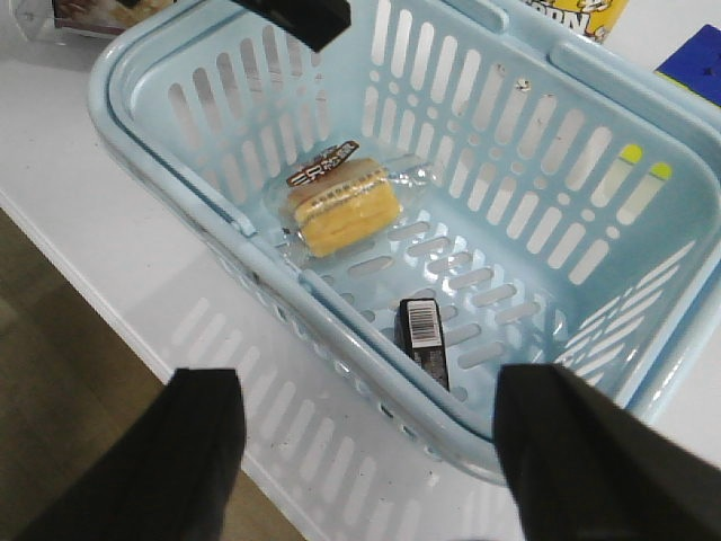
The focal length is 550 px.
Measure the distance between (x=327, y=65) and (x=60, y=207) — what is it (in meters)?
0.252

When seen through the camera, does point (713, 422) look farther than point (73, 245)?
No

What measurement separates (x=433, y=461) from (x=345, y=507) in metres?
0.066

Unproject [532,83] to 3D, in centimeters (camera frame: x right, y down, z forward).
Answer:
(10.7, -10.5, 33.9)

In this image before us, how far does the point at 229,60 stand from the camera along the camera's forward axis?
0.360 meters

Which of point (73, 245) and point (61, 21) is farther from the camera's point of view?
point (61, 21)

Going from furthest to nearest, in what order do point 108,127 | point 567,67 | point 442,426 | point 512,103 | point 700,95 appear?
point 700,95
point 512,103
point 567,67
point 108,127
point 442,426

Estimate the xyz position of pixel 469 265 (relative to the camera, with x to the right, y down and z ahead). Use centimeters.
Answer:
(9.0, 0.6, 44.6)

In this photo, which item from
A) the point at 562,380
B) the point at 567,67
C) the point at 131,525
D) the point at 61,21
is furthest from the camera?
the point at 61,21

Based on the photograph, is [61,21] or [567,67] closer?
[567,67]

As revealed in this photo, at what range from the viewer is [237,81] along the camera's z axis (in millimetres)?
364

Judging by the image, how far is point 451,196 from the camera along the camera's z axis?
0.454m

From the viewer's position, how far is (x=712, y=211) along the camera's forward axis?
11.32 inches

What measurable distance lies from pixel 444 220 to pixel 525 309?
98 millimetres

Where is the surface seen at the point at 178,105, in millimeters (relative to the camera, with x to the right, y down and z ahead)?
(-112, -95, 349)

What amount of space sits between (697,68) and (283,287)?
1.328 ft

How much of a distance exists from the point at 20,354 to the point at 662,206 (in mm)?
1299

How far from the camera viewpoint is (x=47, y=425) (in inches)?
45.18

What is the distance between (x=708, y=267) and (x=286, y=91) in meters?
0.291

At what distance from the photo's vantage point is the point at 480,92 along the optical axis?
37.0cm

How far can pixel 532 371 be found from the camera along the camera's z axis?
107 millimetres

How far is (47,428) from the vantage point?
1145 millimetres

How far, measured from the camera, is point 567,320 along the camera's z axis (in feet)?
1.389
